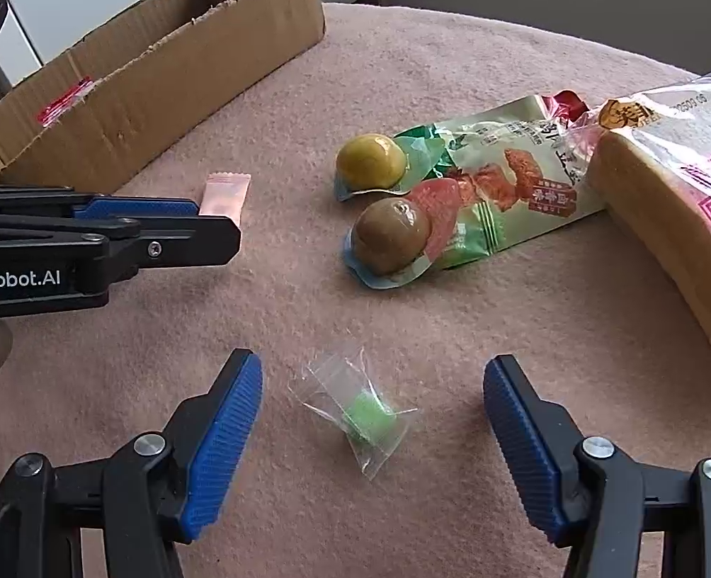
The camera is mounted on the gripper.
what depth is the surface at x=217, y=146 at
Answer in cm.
That's 22.4 cm.
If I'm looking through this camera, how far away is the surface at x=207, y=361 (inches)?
Roughly 5.9 in from the viewpoint.
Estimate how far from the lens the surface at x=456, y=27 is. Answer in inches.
Close to 9.9 in.
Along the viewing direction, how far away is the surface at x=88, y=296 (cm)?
About 10.0 cm.
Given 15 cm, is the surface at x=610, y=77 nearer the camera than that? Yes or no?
no
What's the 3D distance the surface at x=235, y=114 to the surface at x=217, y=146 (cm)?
I'd say 3.0 cm.
